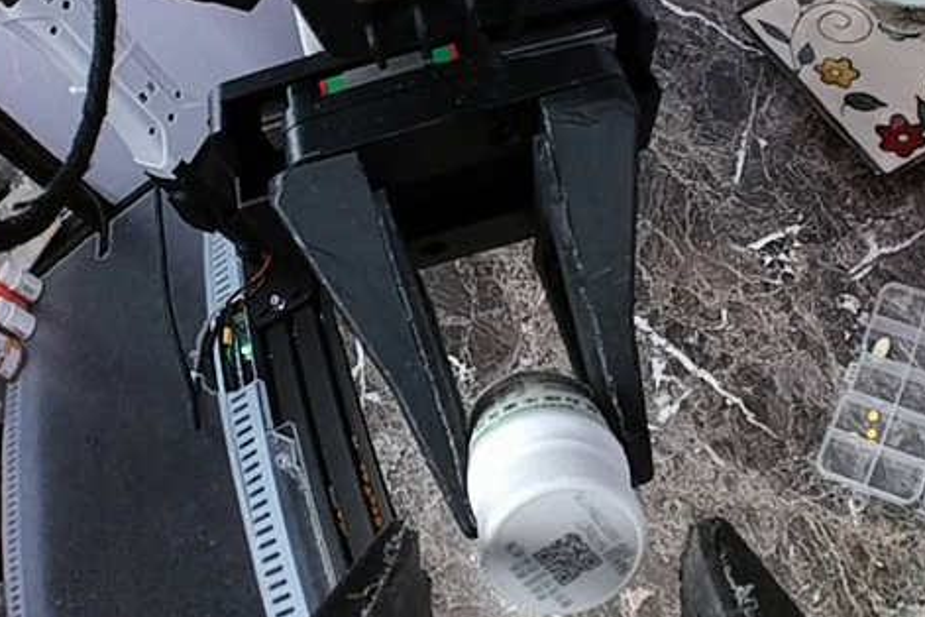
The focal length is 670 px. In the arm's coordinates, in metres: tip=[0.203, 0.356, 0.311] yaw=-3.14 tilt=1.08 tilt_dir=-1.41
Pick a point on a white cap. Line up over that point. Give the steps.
White cap: pixel (556, 507)
Spot straight below the gripper: (555, 551)
Offset right in the picture: about 0.002 m
Offset up in the picture: about 0.005 m
Picture right, in the arm's axes = (cos(yaw), sin(yaw)) = (cos(-3.14), sin(-3.14)) = (-1.000, -0.002)
Picture up, in the arm's axes = (-sin(yaw), cos(yaw)) = (0.002, -1.000)
Move = offset right * picture right + offset up * picture up = 0.002 * (-1.000, -0.002) + 0.005 * (0.002, -1.000) = (-0.002, -0.005) m
Goal = tip + move = (0.203, 0.356) + (-0.002, -0.005) = (0.201, 0.351) m
Length of the move = sqrt((-0.002)^2 + (-0.005)^2) = 0.005 m
Lined up to begin with (within 0.02 m)? 0.005 < 0.02, so yes
